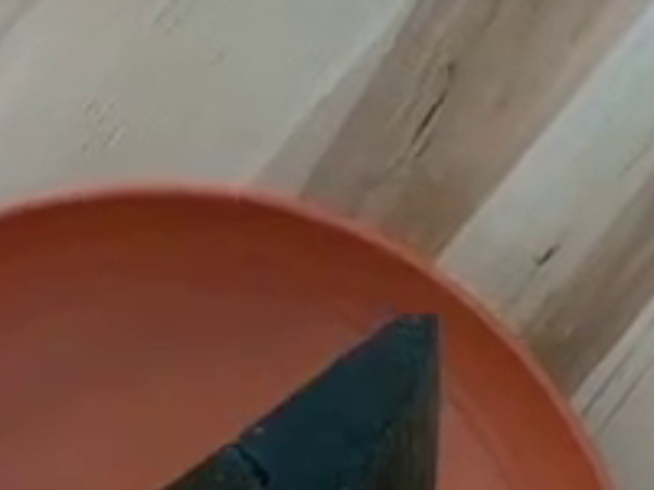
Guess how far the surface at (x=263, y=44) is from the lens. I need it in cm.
25.0 cm
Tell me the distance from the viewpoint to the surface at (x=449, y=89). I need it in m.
0.245 m
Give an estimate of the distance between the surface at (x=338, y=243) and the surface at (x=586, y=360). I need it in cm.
6.5 cm
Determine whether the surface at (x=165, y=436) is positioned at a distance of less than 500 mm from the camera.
yes
